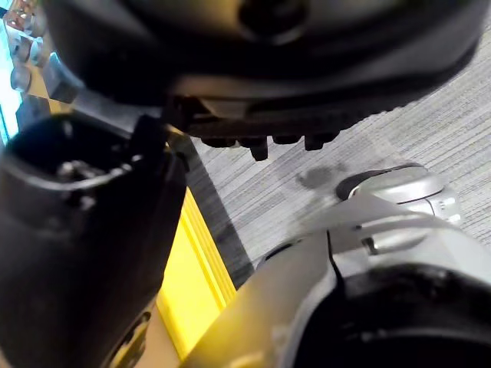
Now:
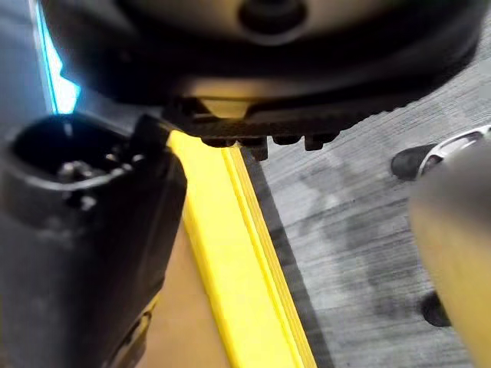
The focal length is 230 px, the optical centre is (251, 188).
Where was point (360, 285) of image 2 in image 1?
hidden
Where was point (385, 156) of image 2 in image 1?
[328, 186]
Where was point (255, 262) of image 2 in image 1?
[220, 304]
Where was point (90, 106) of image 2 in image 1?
on the gripper
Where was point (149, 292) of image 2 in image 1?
on the gripper
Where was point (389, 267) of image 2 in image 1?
hidden
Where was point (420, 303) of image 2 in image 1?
hidden
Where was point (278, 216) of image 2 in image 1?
[246, 250]
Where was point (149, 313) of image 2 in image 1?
on the gripper
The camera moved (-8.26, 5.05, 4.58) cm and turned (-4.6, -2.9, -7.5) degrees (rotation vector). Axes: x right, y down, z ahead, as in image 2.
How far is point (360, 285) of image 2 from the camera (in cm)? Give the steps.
Same point in image 1: hidden, so can't triangulate
Depth by eye: about 60.6 cm
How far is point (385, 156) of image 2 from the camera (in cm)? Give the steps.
Same point in image 1: (328, 186)
Lens distortion: small
Without the rotation = (328, 186) rotated by (4.6, 2.9, 7.5) degrees = (342, 178)
Disparity in x = 342 - 385 = -43 px
Pixels from centre = 342 - 251 = 91 px
Depth = (focal length * move right - pixels from centre * move ahead) / disparity = (230 * (-8.26) - 91 * 4.58) / (-43) = (-1899.8 - 416.78) / (-43) = -2316.58 / (-43) = 53.9 cm
